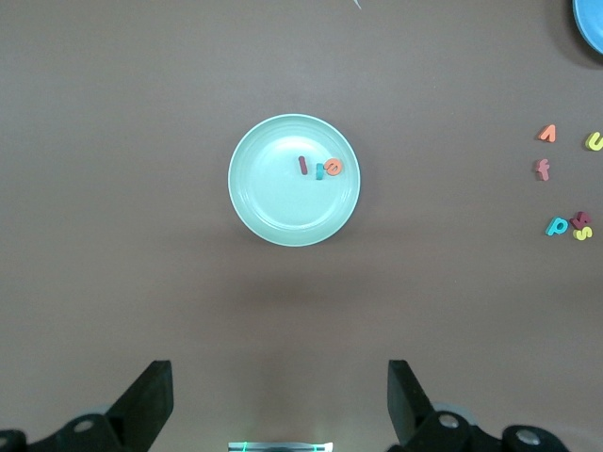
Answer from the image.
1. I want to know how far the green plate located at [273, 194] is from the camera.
approximately 567mm
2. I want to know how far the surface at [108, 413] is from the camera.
approximately 116mm
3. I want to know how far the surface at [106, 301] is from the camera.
approximately 612mm
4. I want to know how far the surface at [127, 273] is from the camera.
approximately 601mm
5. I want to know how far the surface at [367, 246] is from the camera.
approximately 592mm
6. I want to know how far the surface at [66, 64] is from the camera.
approximately 531mm
